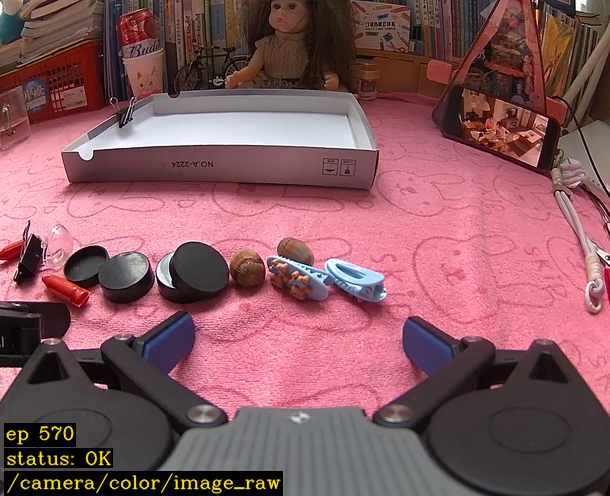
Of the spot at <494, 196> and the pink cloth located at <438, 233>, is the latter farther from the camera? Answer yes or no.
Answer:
no
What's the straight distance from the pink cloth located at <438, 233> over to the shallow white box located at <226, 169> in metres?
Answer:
0.174m
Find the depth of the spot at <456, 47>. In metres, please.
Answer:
0.537m
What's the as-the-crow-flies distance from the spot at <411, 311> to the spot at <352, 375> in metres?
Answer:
0.052m
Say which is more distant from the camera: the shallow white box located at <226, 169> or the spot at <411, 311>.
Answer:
the shallow white box located at <226, 169>
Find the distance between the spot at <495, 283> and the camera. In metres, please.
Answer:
0.187m
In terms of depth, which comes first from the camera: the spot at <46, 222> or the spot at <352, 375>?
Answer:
the spot at <352, 375>
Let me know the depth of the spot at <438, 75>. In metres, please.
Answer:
0.427m
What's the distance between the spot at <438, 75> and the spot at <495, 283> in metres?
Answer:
0.383m
